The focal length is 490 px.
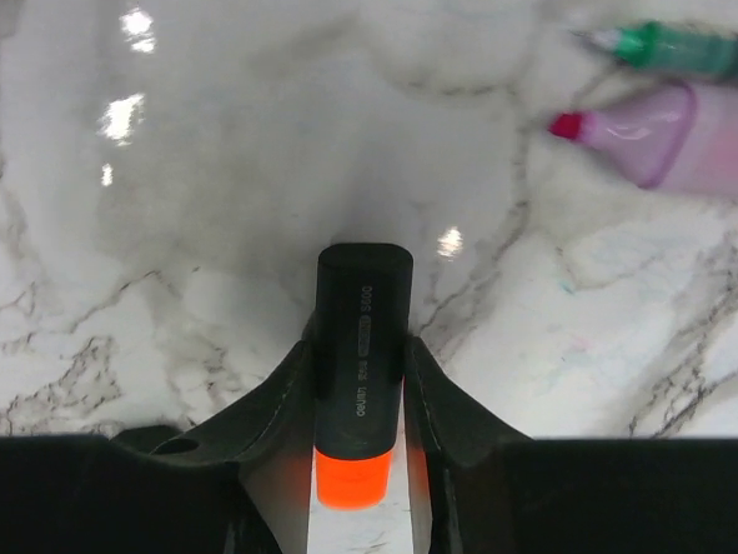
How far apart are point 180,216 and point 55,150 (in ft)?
0.098

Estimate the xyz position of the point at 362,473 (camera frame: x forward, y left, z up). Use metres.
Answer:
(0.156, 0.002, -0.063)

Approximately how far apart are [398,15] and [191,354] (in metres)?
0.111

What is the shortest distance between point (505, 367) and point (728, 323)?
7.1 cm

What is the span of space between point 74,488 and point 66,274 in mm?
116

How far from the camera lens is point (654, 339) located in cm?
15.3

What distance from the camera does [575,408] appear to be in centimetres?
17.2

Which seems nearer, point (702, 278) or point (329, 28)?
point (329, 28)

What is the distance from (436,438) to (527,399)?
0.105 meters

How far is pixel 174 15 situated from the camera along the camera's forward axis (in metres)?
0.096

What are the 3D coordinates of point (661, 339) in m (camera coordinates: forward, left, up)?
(0.153, -0.093, -0.020)

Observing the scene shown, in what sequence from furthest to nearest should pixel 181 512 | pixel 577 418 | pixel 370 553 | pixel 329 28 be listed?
pixel 370 553 > pixel 577 418 > pixel 329 28 > pixel 181 512

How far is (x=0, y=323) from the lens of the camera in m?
0.142

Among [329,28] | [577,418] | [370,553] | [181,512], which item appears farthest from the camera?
[370,553]

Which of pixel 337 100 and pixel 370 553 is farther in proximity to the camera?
pixel 370 553

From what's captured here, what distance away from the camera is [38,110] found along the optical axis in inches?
4.20

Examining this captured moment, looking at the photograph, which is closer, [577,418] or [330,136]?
[330,136]

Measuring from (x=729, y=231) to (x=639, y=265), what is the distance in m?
0.024

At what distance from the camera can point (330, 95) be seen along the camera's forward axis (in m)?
0.106

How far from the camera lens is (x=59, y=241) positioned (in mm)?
126

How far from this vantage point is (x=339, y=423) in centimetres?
14.5

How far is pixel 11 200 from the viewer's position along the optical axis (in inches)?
4.70

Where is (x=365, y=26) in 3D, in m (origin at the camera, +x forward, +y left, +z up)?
(0.098, 0.001, 0.050)
